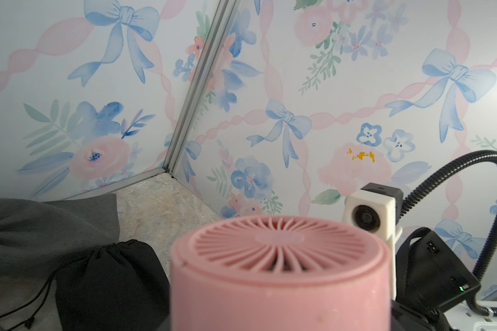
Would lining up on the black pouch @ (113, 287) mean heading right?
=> nope
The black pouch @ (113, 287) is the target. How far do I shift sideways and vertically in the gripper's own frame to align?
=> Shift 0.236 m left and 0.185 m down.
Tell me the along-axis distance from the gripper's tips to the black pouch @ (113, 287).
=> I'd say 0.147 m.
